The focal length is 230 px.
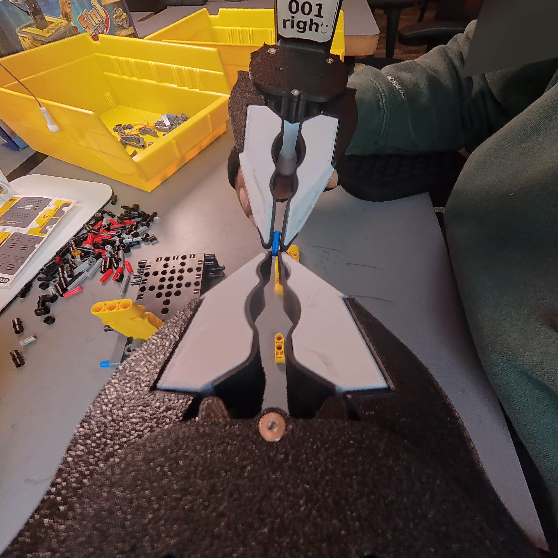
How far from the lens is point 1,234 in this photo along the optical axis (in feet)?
0.883

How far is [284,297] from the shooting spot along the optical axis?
0.361ft

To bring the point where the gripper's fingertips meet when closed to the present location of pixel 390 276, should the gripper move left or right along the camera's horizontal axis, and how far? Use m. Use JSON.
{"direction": "right", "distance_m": 0.112}

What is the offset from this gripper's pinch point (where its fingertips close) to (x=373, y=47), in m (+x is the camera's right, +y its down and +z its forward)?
(0.197, -0.466, 0.334)

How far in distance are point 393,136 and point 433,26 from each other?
28.67 inches

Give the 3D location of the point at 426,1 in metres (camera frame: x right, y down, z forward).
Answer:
(1.576, -2.977, 2.507)

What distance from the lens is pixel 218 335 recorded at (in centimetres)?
8.0

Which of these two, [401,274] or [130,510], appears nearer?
[130,510]

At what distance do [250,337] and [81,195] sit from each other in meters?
0.375

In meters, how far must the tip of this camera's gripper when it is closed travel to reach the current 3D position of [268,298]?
0.082

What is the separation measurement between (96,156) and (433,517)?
42.3 centimetres

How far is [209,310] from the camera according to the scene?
0.297ft

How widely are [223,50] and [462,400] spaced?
1.685ft

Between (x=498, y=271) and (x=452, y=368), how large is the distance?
0.266 ft

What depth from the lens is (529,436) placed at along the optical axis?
147 mm

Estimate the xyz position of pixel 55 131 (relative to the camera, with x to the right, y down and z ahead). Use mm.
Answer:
(-262, -173, 275)

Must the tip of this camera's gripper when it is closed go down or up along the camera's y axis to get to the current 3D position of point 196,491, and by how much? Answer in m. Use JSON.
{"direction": "down", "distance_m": 0.053}

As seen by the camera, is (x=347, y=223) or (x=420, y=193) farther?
(x=420, y=193)

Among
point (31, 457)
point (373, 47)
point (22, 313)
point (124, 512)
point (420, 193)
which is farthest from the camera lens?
point (373, 47)

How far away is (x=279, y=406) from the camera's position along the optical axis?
176mm

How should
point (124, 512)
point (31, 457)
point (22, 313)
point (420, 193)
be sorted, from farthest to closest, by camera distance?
point (420, 193) → point (22, 313) → point (31, 457) → point (124, 512)

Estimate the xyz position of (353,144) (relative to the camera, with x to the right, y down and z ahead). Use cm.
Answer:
(9.0, -16.2, 28.1)

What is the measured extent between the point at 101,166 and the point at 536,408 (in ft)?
1.626

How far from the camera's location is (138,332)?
0.159 m

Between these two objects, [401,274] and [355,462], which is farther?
[401,274]

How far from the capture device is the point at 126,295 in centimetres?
23.4

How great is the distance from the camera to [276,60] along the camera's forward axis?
171 millimetres
